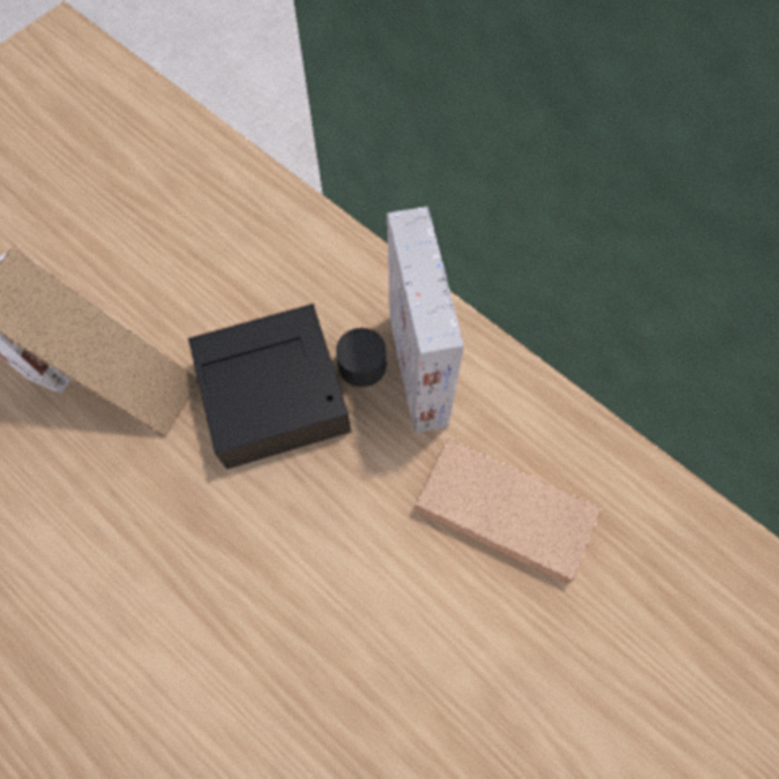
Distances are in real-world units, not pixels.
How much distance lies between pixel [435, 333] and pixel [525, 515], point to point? 0.174 meters
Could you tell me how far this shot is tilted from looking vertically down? 23 deg
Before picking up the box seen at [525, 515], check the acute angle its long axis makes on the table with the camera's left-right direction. 26 deg
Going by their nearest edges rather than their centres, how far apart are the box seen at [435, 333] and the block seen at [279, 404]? 0.051 meters
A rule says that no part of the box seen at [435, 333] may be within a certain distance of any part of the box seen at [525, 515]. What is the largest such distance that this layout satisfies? 0.015 meters
